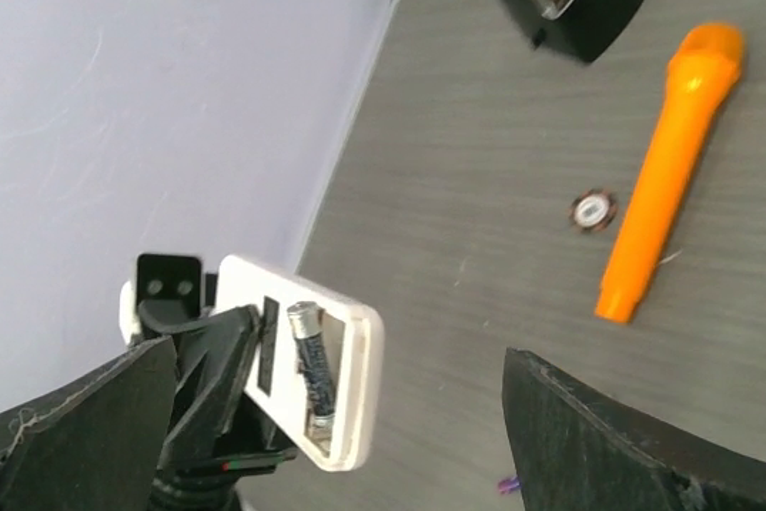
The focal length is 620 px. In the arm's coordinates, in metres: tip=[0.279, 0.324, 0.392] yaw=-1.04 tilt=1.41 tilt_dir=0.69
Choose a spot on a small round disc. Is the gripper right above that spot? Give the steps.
Small round disc: pixel (595, 209)
Going straight down, the gripper lands at: (749, 507)
Gap right in the picture ≈ -0.053 m
Gap up in the picture ≈ 0.245 m
Picture right, in the arm's axes = (cos(yaw), sin(yaw)) = (cos(-1.04), sin(-1.04)) = (0.506, -0.862)
Picture up, in the arm's axes = (-sin(yaw), cos(yaw)) = (0.862, 0.506)
Move = gap right × picture right + gap up × picture up = -0.053 × (0.506, -0.862) + 0.245 × (0.862, 0.506) = (0.184, 0.170) m
Target = tip + move = (0.279, 0.324) + (0.184, 0.170) = (0.463, 0.494) m
Distance to move = √(0.184² + 0.170²) = 0.251 m
Lined up (within 0.02 m)? 0.251 ≥ 0.02, so no
